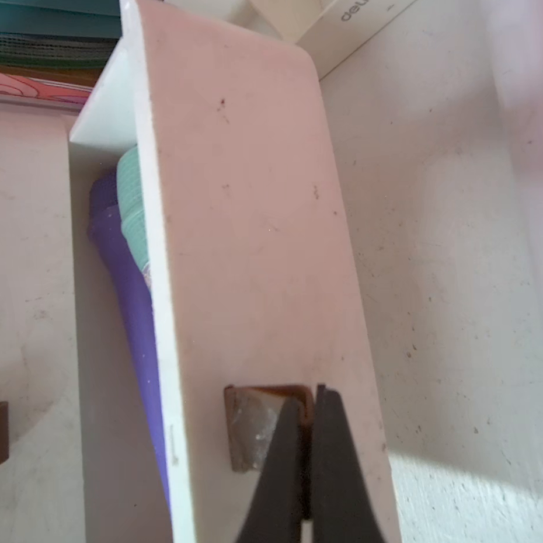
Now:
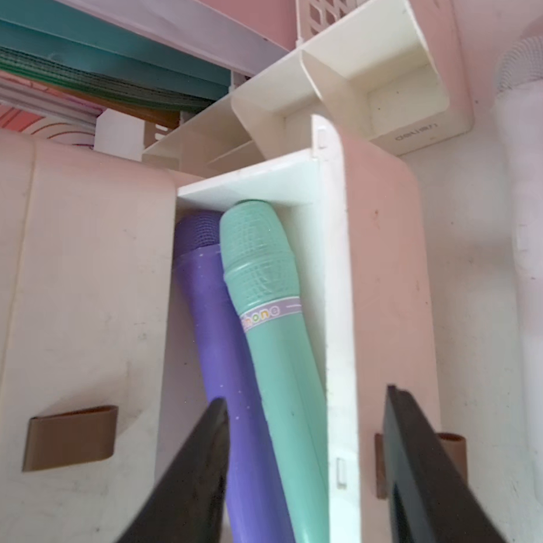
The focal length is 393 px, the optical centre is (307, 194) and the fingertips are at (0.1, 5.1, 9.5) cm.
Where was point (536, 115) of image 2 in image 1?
out of view
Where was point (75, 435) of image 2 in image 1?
out of view
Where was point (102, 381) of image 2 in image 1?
out of view
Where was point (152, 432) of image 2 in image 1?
[71, 425]
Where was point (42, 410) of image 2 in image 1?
out of view
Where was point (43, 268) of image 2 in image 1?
out of view
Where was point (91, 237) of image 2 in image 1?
out of view
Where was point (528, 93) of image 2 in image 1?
out of view
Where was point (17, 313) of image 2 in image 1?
out of view
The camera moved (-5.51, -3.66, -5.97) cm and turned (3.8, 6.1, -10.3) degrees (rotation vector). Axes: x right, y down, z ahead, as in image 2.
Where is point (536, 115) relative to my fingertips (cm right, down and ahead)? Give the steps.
In image 1: out of view, so can't triangulate
Depth ~ 21.6 cm
Right of the camera ~ 12.6 cm
Down from the camera ~ -4.1 cm
From the fingertips = (right, down, depth) - fingertips = (12.6, -4.1, 21.6) - (0.1, 5.1, 9.5) = (12.5, -9.2, 12.1) cm
If I closed now, would that point be between the fingertips? no
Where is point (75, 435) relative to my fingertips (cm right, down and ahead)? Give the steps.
In image 1: out of view, so can't triangulate
Depth ~ 18.6 cm
Right of the camera ~ -11.0 cm
Down from the camera ~ 10.6 cm
From the fingertips = (right, down, depth) - fingertips = (-11.0, 10.6, 18.6) - (0.1, 5.1, 9.5) = (-11.1, 5.5, 9.1) cm
If I closed now, would that point be between the fingertips? no
